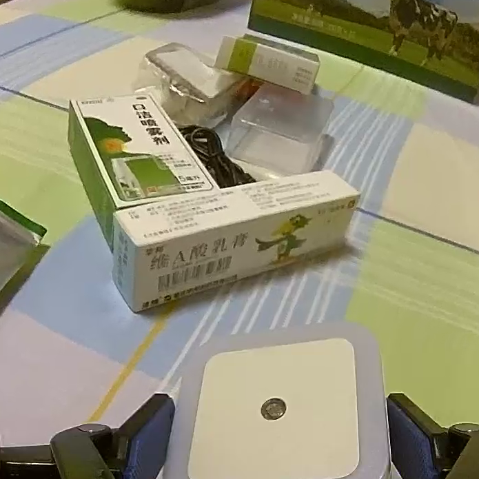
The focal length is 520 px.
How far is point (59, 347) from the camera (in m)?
0.20
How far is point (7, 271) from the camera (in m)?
0.20
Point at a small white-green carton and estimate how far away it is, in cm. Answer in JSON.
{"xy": [174, 247], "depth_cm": 20.8}
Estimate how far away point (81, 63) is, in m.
0.40
